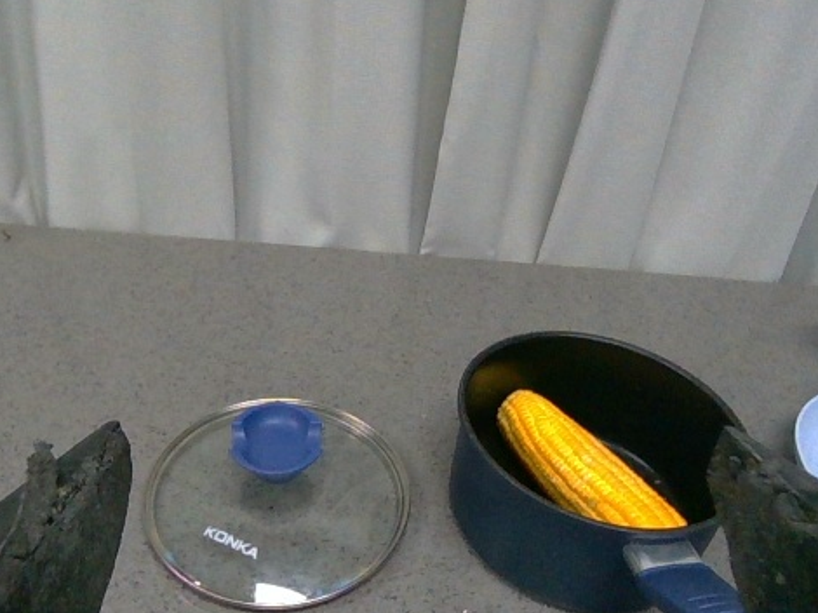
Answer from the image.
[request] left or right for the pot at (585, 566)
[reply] Right
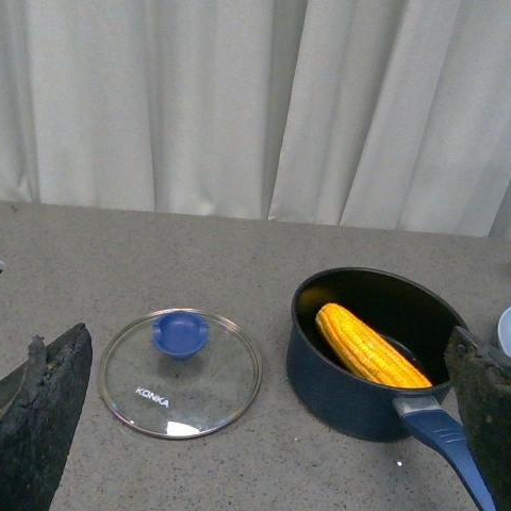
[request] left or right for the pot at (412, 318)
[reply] Right
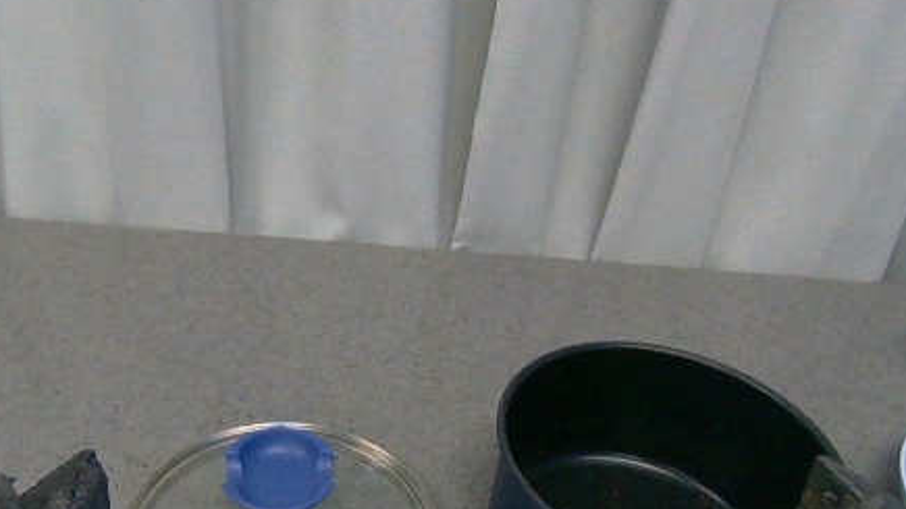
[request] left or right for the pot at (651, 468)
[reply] Right
